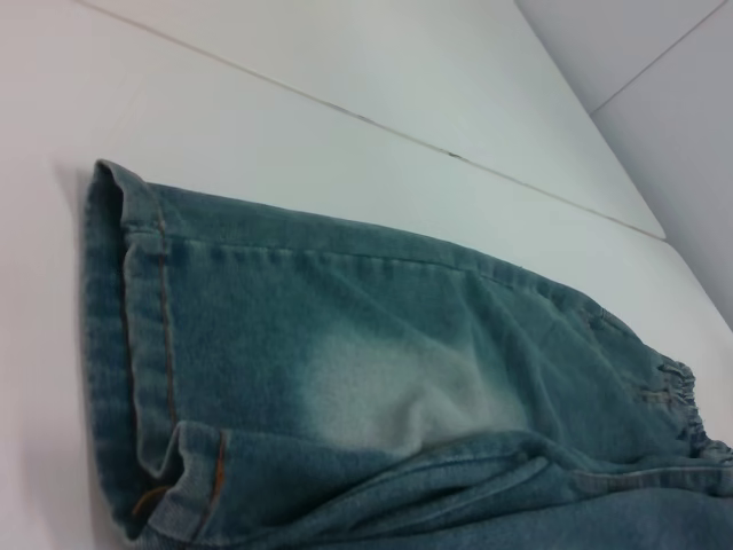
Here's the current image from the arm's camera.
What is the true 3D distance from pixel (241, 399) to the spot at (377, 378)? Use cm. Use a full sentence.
The direct distance between pixel (241, 399) and the spot at (377, 378) works out to 8.5 cm.
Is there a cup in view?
No, there isn't.
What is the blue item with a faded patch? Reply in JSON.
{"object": "denim pants"}
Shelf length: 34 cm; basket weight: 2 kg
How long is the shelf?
34 cm
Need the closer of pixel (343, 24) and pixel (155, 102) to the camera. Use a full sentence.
Out of pixel (343, 24) and pixel (155, 102), closest to the camera is pixel (155, 102).
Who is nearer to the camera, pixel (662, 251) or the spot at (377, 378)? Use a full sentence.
The nearer to the camera, of pixel (662, 251) and the spot at (377, 378), is the spot at (377, 378).
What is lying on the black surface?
The surface is white; denim clothing is on it.
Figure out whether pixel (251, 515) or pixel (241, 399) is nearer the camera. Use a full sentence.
Pixel (241, 399) and pixel (251, 515) differ in depth, and the closer of them is pixel (251, 515).
